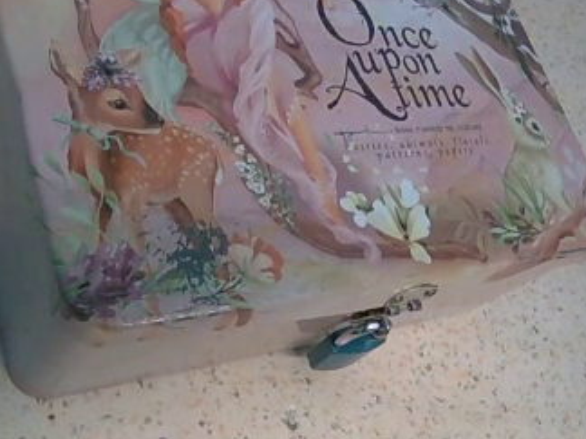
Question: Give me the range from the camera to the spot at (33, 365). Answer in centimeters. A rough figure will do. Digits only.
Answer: 21

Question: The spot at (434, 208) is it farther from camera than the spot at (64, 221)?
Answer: yes

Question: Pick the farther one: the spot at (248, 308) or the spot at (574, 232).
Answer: spot at (574, 232)

